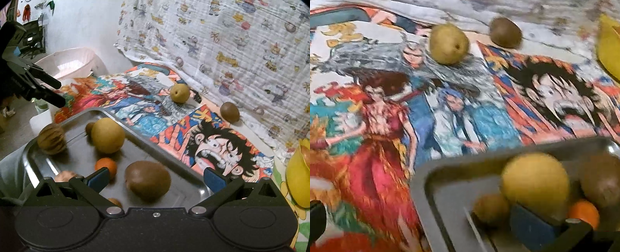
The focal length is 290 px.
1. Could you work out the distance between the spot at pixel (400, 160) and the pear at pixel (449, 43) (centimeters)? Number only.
18.9
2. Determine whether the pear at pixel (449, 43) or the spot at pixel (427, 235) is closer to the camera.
spot at pixel (427, 235)
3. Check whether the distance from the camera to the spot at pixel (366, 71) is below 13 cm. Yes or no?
no
